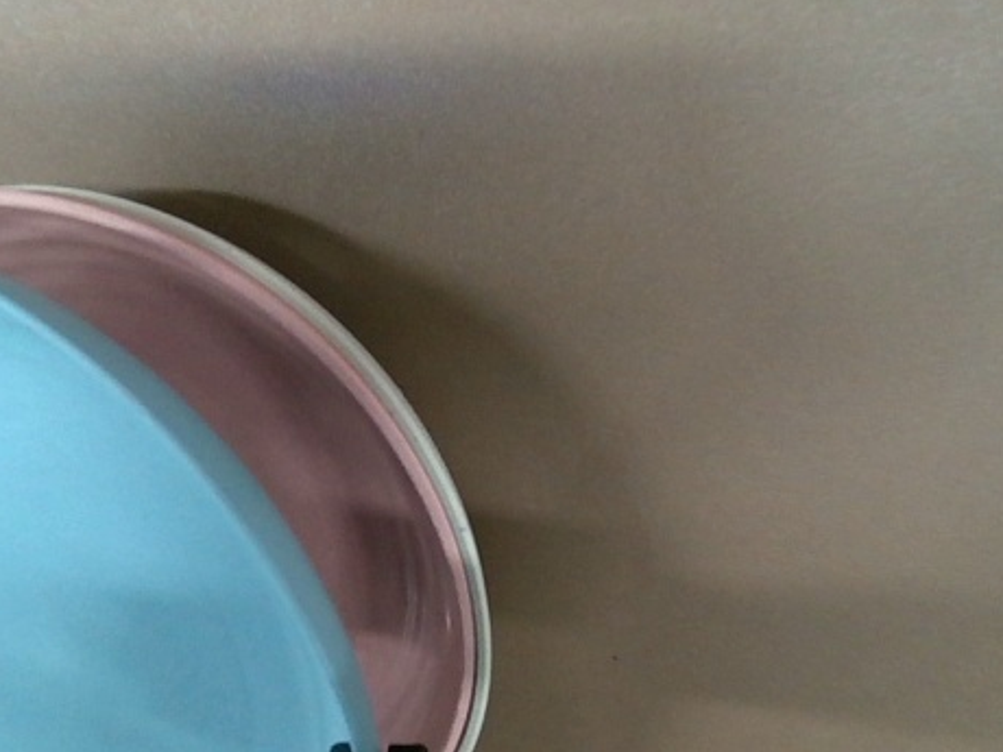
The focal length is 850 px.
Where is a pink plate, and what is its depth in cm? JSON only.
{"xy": [325, 456], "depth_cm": 18.5}
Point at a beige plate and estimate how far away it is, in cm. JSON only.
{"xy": [476, 604], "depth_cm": 16.6}
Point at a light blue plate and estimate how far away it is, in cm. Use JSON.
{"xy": [18, 604], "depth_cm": 17.8}
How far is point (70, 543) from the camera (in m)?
0.166
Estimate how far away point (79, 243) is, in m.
0.167
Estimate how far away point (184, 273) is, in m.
0.166
